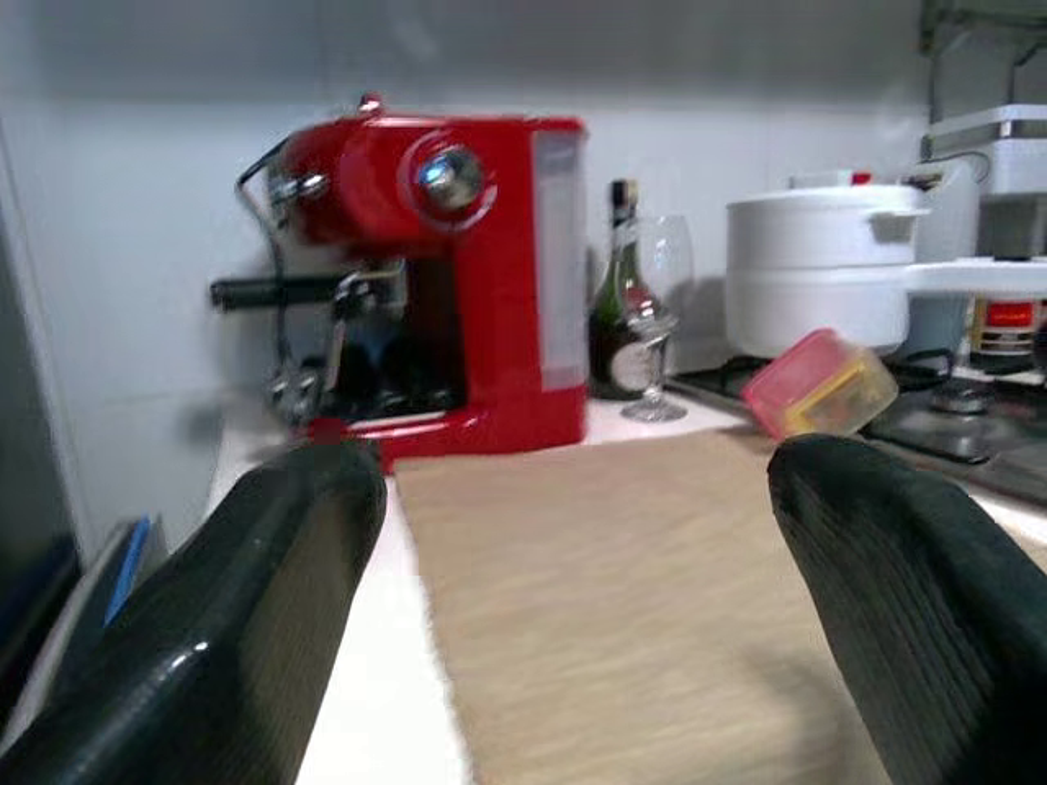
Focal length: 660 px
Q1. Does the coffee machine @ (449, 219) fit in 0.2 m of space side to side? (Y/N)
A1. N.

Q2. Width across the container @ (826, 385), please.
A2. About 0.097 m.

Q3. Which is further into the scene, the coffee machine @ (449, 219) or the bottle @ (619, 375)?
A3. The bottle.

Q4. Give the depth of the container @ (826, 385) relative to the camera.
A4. About 0.496 m.

